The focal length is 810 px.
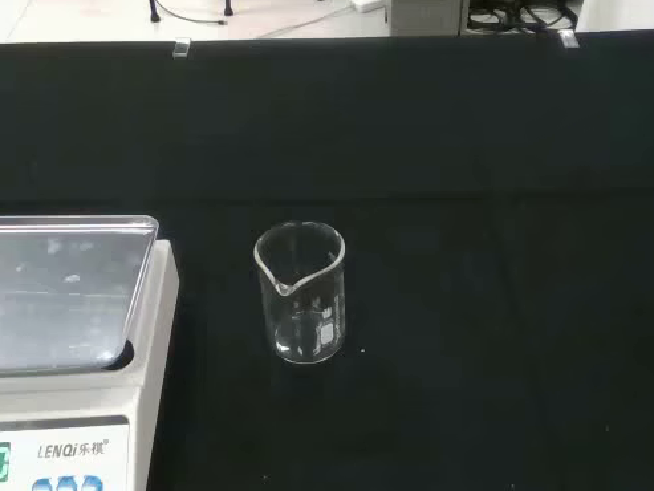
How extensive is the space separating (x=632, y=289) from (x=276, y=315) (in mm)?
312

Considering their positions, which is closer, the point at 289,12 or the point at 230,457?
the point at 230,457

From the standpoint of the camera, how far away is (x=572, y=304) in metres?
0.69

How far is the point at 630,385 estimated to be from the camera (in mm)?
621

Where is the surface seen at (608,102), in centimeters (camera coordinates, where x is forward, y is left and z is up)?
(91.3, -32.0, 16.3)

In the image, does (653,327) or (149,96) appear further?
(149,96)

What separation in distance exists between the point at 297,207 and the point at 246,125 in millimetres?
156

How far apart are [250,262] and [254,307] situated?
5.7 cm

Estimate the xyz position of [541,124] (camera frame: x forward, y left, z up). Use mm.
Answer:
(885, -237, 134)

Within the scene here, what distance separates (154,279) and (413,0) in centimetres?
183.5

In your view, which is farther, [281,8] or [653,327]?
[281,8]

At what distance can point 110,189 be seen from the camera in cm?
81.9

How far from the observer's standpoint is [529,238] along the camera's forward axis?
74.8cm

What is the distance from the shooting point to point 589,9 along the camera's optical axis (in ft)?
6.19

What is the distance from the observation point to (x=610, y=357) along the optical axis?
64.1 centimetres

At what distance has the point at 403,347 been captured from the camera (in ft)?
2.15

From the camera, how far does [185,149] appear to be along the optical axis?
86.7 centimetres

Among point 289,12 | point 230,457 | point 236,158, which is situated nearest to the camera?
point 230,457

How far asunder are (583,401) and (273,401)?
0.23 m

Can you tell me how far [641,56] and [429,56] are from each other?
26.0 centimetres

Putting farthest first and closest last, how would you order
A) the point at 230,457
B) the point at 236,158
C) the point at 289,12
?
the point at 289,12
the point at 236,158
the point at 230,457

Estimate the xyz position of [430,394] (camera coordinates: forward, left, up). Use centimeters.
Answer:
(62.0, -7.9, -11.4)

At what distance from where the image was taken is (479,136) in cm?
87.1
